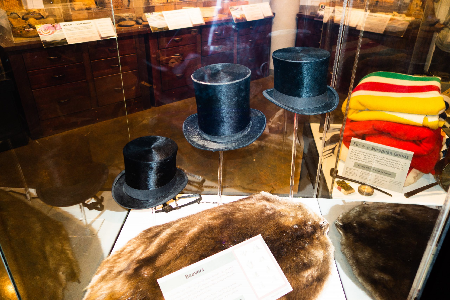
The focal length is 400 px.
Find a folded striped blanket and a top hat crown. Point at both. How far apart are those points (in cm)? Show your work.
Folded striped blanket: at (398, 99), depth ~ 137.1 cm
Top hat crown: at (222, 109), depth ~ 128.4 cm
Difference across the image ~ 59.9 cm
Depth difference = 137.1 - 128.4 = 8.7 cm
Straight-line distance = sqrt(difference across the image**2 + depth difference**2) = sqrt(59.9**2 + 8.7**2) = 60.5 cm
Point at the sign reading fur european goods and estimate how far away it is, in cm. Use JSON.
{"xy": [377, 164], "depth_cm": 144.1}
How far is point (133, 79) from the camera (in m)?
1.588
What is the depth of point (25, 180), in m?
1.239
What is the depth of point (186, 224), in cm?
150.8
